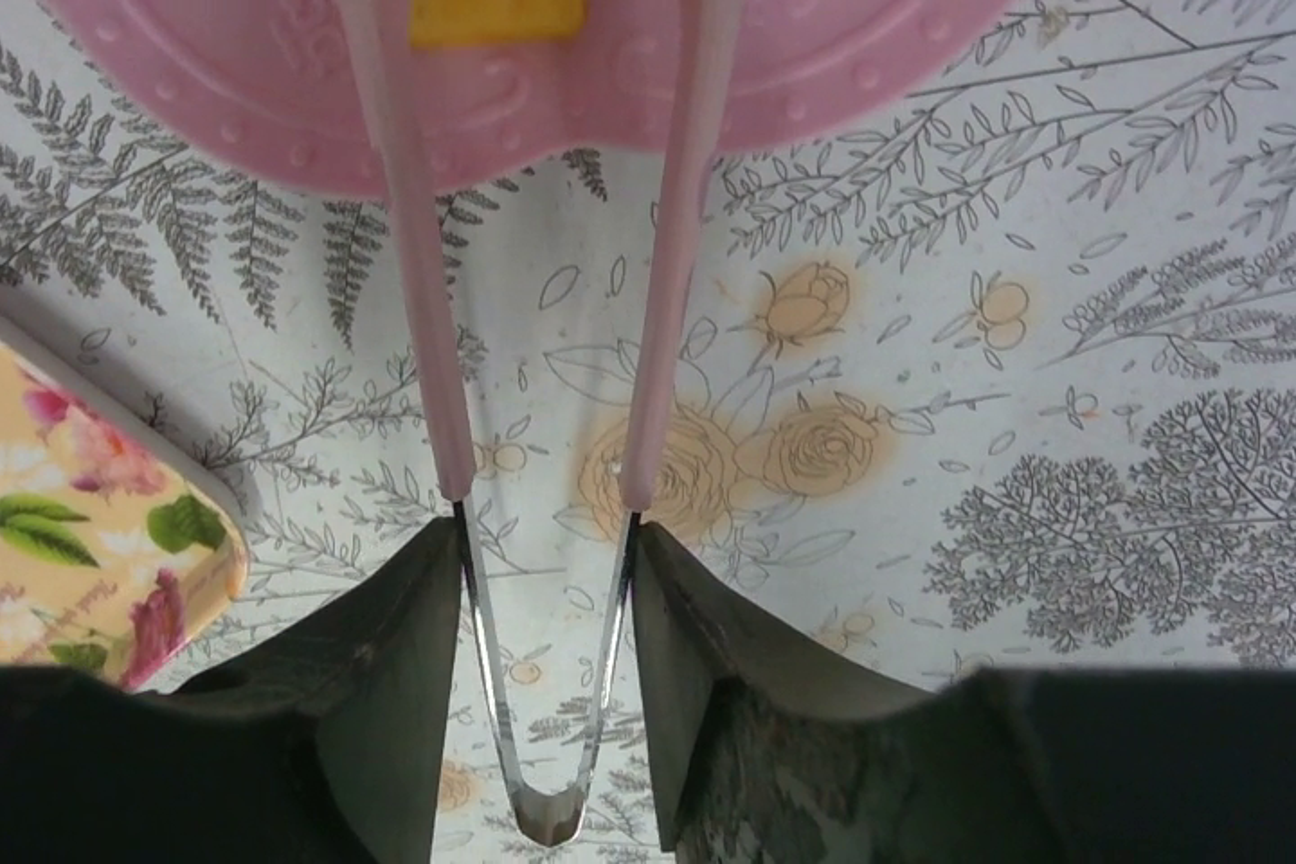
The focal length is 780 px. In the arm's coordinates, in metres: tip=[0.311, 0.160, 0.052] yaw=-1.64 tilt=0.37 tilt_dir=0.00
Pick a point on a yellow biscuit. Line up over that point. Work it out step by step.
Yellow biscuit: at (440, 35)
Spot straight below the gripper: (553, 422)
Offset right in the image ≈ -0.017 m
Offset up in the image ≈ 0.085 m
Image right, in the arm's axes = (cos(yaw), sin(yaw)) = (cos(-1.64), sin(-1.64)) = (-0.069, -0.998)
Image up, in the arm's axes = (-sin(yaw), cos(yaw)) = (0.998, -0.069)
Move = offset right * image right + offset up * image up = -0.017 * (-0.069, -0.998) + 0.085 * (0.998, -0.069) = (0.086, 0.011) m
Goal = tip + move = (0.311, 0.160) + (0.086, 0.011) = (0.397, 0.171) m
Distance to move = sqrt(0.086^2 + 0.011^2) = 0.087 m
Lined up before moving (within 0.02 m)? 0.087 >= 0.02, so no
